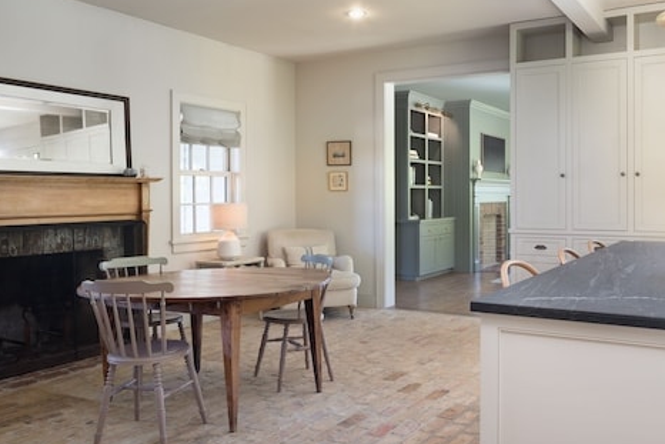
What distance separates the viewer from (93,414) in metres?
3.47

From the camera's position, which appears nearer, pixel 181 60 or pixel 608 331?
pixel 608 331

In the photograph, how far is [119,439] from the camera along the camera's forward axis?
3.11 metres

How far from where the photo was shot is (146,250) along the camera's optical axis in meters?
5.10

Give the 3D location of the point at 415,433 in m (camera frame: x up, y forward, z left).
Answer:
(-1.04, 3.16, -0.41)

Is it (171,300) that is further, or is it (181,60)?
(181,60)

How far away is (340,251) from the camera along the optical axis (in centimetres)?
696

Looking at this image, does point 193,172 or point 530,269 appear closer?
point 530,269

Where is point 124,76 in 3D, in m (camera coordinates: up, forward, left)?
(1.20, 5.18, 1.71)

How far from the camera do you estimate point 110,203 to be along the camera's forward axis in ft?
16.0

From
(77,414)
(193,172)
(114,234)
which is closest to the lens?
(77,414)

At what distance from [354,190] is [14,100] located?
3.53 m

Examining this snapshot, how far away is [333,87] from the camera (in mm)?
6940

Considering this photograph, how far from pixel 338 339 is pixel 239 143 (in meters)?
2.32

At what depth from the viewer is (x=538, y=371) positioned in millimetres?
1677

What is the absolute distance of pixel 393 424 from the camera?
10.8 feet

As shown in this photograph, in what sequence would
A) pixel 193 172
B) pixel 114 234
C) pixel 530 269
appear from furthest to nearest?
pixel 193 172 > pixel 114 234 > pixel 530 269

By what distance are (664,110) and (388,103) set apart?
273 centimetres

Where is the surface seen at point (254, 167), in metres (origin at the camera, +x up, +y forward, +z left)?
(0.57, 6.61, 0.81)

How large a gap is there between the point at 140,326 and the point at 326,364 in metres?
1.45

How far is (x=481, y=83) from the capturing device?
8.47m

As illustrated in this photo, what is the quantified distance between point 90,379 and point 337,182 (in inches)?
139

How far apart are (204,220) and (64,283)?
1.70 m
